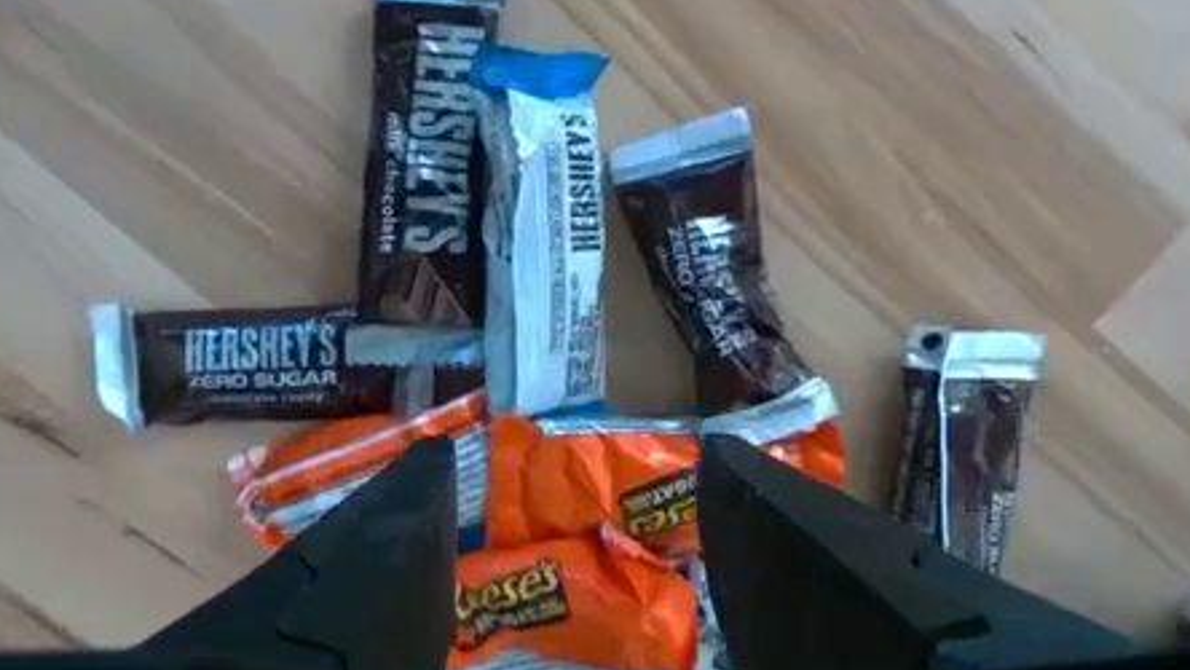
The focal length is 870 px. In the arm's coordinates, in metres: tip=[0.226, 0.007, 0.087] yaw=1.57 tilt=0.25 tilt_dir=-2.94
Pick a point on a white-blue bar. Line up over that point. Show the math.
White-blue bar: at (545, 242)
Where the gripper would land: (576, 360)
Offset right in the picture ~ -0.007 m
Offset up in the picture ~ 0.026 m
Picture right, in the arm's axes = (cos(yaw), sin(yaw)) = (cos(1.57), sin(1.57)) = (0.001, 1.000)
Picture up, in the arm's axes = (-sin(yaw), cos(yaw)) = (-1.000, 0.001)
Move = offset right * picture right + offset up * picture up = -0.007 * (0.001, 1.000) + 0.026 * (-1.000, 0.001) = (-0.026, -0.007) m
Goal = tip + move = (0.226, 0.007) + (-0.026, -0.007) = (0.200, 0.000) m
Length of the move = sqrt((-0.026)**2 + (-0.007)**2) = 0.027 m
Lined up before the move (within 0.02 m)? 0.027 >= 0.02, so no
